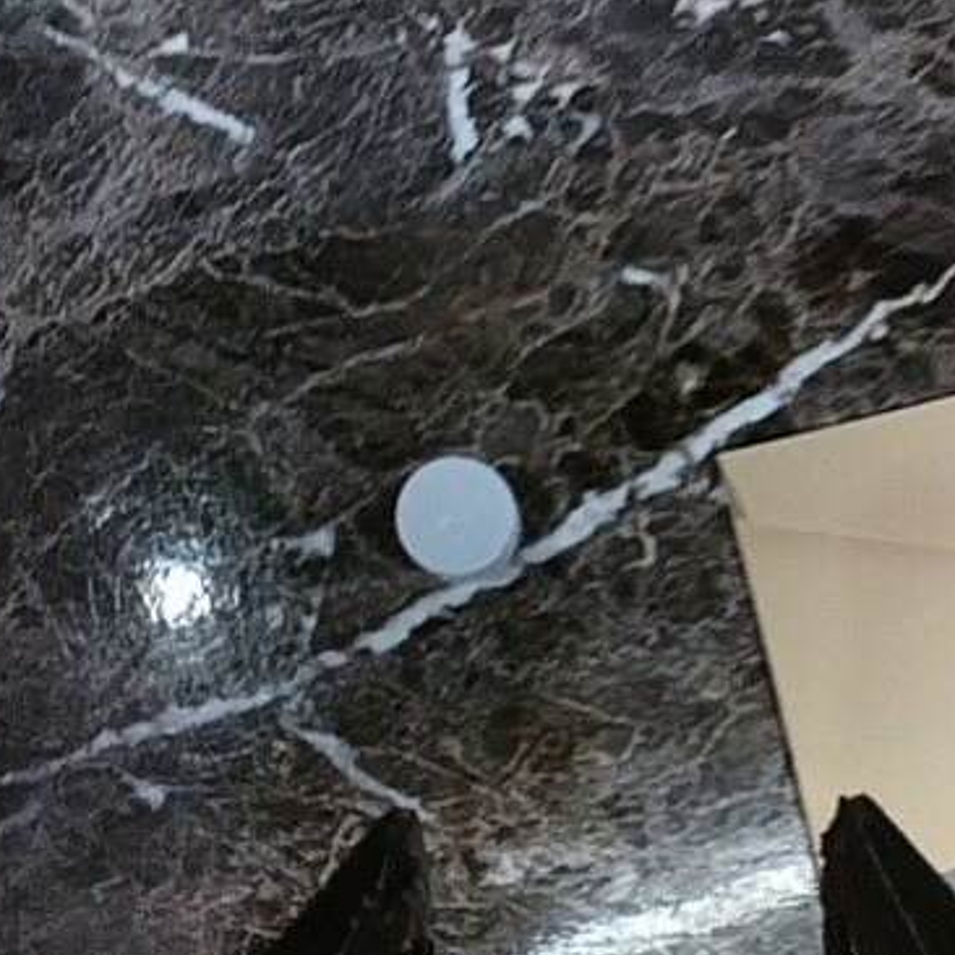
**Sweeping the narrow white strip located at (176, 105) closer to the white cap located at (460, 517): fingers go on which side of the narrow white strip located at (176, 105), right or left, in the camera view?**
Left

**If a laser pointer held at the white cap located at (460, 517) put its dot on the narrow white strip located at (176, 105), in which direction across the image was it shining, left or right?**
Left

